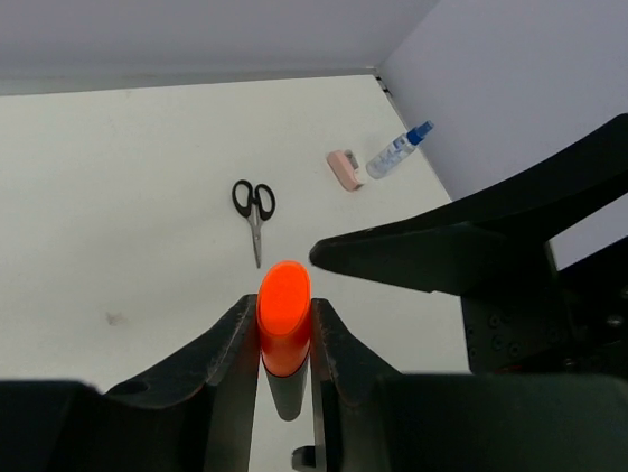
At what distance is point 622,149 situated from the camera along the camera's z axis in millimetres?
137

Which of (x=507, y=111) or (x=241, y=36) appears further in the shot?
(x=507, y=111)

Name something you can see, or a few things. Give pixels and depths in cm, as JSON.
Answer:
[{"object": "scissors", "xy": [252, 204], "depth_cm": 55.2}, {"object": "orange-black marker", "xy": [283, 288], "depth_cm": 12.6}]

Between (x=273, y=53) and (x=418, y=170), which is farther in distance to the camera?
(x=418, y=170)

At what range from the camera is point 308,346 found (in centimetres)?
13.2

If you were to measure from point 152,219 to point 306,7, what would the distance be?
0.377m

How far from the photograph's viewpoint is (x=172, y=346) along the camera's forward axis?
0.421 m

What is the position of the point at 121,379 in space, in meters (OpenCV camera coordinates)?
(-0.174, 0.130, 0.384)

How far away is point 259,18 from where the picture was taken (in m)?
0.597

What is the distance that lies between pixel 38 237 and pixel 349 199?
1.345 ft

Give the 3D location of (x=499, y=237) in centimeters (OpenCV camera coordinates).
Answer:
(6.7, 0.1, 15.9)

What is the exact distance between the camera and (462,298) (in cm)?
20.2

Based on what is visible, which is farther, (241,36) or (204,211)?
(241,36)

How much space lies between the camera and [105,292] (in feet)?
1.343

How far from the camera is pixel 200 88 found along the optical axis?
0.592m

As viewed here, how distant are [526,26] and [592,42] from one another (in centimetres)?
10.1

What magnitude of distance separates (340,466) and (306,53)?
2.481ft

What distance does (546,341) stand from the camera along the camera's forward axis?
156 millimetres
